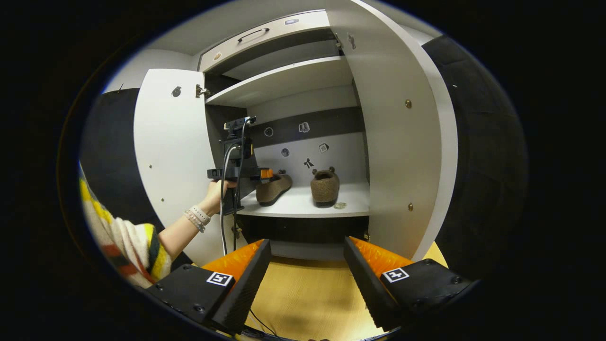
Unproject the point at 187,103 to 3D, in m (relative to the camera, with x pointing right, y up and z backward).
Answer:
(-0.363, 0.250, -0.313)

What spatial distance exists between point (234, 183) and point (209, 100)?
361 millimetres

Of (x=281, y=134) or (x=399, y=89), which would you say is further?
(x=281, y=134)

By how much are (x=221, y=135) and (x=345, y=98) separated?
20.49 inches

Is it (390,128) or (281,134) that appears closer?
(390,128)

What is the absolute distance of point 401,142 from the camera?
0.440 ft

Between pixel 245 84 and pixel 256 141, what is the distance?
359 millimetres

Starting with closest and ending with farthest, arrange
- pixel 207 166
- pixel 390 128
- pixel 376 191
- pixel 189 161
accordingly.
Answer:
pixel 390 128
pixel 376 191
pixel 189 161
pixel 207 166

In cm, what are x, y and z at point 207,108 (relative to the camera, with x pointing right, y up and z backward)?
(-34.5, 26.9, -41.0)

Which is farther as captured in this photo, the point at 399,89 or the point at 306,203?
the point at 306,203

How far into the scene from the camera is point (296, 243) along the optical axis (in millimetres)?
498

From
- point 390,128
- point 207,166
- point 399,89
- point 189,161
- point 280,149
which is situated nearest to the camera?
point 399,89

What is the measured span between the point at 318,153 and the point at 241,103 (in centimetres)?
42.5

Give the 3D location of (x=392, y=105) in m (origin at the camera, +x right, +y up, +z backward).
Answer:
(0.101, 0.088, -0.132)

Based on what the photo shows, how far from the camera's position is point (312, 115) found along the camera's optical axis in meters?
0.594

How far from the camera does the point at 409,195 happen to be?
0.413 feet

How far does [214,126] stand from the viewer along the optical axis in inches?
17.81

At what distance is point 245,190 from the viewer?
611mm

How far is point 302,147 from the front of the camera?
649mm

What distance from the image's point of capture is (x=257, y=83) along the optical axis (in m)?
0.377

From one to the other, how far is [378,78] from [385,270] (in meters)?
0.231

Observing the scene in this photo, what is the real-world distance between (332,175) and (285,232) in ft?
1.068

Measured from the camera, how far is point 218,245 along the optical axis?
0.389 m
